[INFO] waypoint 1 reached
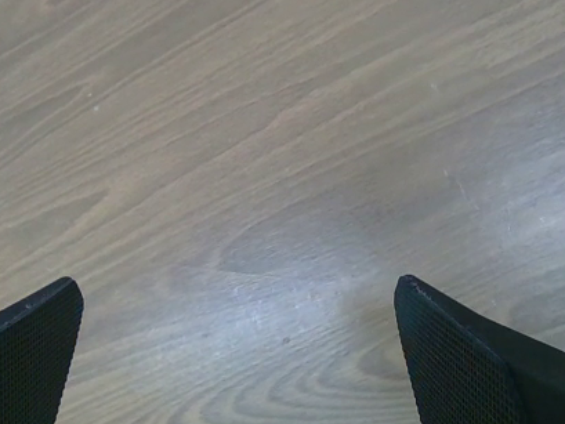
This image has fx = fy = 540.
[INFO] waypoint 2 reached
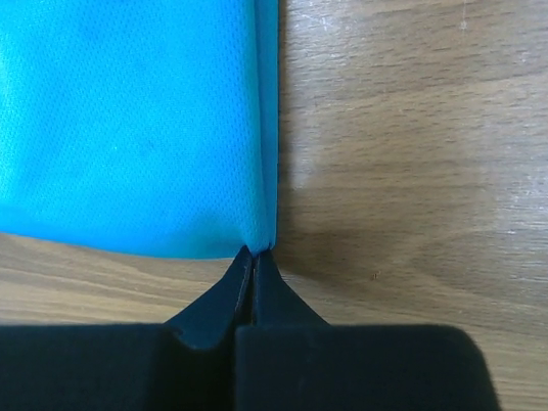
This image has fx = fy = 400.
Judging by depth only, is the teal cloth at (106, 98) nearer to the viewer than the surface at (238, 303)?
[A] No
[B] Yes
A
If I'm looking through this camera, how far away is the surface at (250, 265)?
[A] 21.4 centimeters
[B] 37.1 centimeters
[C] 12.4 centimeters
C
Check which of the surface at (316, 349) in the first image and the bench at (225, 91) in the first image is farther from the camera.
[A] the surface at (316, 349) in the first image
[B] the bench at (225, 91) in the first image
B
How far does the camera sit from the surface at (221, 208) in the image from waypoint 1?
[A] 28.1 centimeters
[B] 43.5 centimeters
A
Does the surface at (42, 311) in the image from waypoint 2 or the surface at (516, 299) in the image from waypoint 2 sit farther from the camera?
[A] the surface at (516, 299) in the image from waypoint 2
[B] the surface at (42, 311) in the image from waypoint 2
B
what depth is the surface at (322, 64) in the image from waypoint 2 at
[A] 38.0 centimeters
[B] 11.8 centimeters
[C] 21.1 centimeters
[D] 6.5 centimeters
B
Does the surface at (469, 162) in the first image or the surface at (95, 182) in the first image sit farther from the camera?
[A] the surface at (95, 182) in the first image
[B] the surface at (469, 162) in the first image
A
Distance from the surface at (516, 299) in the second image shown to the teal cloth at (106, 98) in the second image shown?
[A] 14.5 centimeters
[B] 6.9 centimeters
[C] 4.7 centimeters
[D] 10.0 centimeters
A
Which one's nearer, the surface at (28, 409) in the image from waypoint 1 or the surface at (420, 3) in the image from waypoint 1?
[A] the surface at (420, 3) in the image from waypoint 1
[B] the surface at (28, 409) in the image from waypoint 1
B
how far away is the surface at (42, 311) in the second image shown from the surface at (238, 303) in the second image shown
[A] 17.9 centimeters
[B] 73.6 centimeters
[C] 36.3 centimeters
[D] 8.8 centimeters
A
